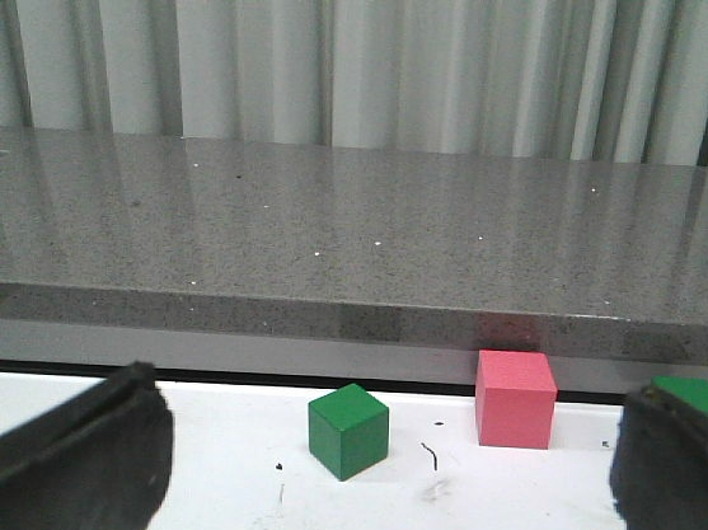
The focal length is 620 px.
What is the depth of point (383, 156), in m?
1.083
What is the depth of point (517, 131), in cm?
113.8
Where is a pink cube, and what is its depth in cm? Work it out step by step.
Pixel: (515, 390)
Edge pixels: (514, 446), (518, 352)
Apparent size = sqrt((518 - 514)^2 + (446 - 352)^2) = 94 px
Actual size: about 8.1 cm
Distance = focal length * actual size / apparent size = 620 * 8.1 / 94 = 53.4 cm
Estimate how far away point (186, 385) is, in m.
0.595
